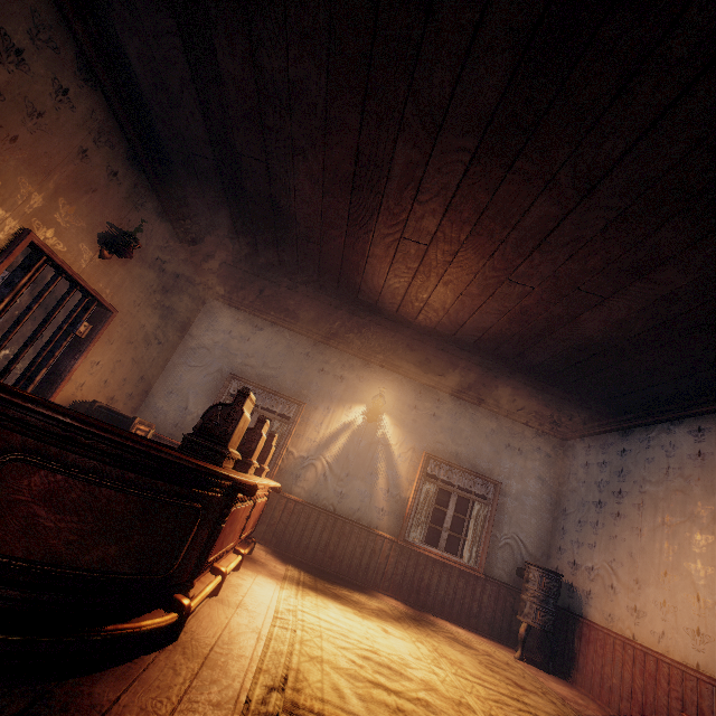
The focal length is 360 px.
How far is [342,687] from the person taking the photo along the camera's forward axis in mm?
2320

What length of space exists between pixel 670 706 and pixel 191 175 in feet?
26.6

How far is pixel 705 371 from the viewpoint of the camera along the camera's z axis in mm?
4281

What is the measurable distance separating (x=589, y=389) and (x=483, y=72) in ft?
15.9

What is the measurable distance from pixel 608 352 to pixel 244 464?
465 cm

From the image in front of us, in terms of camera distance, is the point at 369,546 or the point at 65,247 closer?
the point at 65,247

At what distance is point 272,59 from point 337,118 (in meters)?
0.64

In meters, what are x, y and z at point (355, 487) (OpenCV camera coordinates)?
(-0.05, 2.34, 6.49)

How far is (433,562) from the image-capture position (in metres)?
6.20

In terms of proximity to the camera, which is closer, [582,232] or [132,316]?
[582,232]

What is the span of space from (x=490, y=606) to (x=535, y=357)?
432 cm

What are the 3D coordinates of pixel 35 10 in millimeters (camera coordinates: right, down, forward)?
(-2523, -2716, 2799)

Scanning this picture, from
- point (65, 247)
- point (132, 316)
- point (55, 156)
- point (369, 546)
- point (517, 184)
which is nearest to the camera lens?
point (517, 184)

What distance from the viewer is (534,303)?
430 cm

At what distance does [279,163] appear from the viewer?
12.5 feet

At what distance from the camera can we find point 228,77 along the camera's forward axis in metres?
3.15

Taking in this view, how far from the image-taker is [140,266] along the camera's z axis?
506cm

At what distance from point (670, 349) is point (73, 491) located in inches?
221

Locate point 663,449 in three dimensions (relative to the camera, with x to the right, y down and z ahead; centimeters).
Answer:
(436, 130, 510)

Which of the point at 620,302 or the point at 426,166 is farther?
the point at 620,302

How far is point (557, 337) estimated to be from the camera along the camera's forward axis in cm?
471

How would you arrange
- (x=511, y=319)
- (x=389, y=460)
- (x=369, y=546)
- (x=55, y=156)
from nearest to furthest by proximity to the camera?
(x=55, y=156), (x=511, y=319), (x=369, y=546), (x=389, y=460)

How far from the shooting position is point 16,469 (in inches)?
63.1
